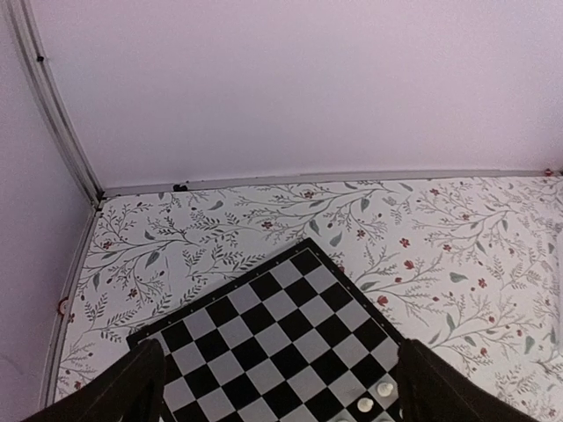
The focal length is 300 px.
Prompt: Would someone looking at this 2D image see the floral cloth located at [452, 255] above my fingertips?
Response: yes

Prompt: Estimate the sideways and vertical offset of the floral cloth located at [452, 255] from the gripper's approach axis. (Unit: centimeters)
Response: right by 26.8 cm, then down by 15.6 cm

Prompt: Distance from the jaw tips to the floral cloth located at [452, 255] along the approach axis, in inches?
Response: 10.9 in

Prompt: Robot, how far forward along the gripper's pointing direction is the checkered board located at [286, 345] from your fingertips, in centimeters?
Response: 15.5 cm

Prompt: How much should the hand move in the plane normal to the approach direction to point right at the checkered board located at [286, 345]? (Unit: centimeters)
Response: right by 0.7 cm, then down by 18.9 cm

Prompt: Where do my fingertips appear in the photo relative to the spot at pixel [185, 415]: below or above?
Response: above

